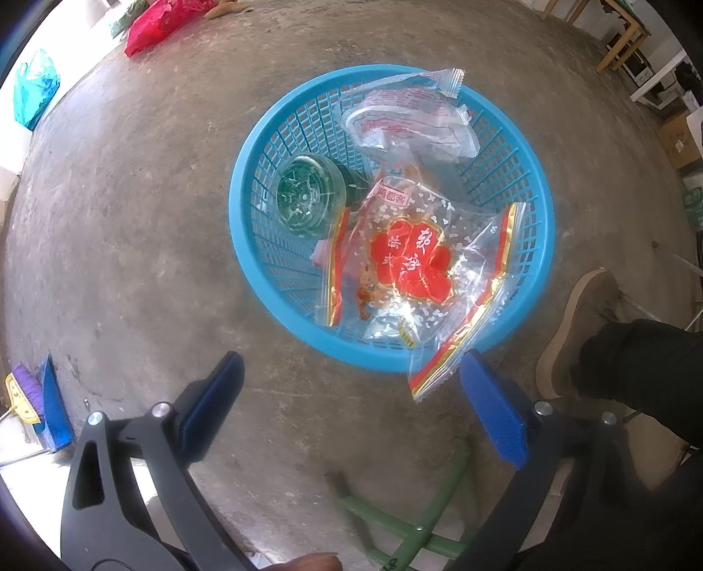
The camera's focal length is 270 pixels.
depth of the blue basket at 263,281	0.170 metres.
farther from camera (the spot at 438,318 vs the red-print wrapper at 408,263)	The red-print wrapper at 408,263.
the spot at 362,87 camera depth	0.198 metres.
